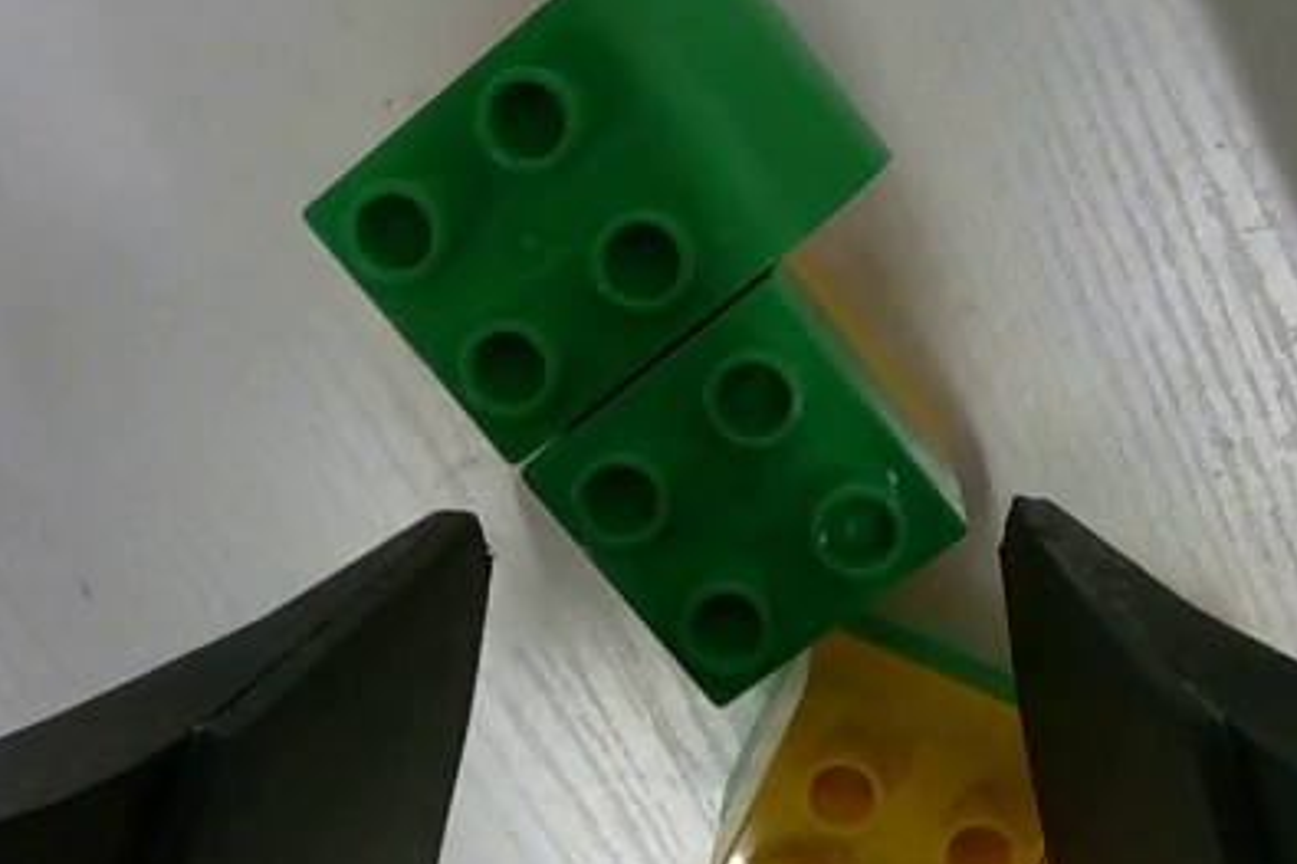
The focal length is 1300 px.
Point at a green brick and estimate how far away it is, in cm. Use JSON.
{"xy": [655, 136], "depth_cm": 11.7}
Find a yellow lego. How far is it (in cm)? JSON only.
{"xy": [881, 849], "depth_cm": 14.1}
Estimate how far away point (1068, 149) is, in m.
0.153
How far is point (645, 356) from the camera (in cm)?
12.0
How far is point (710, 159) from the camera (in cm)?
11.8
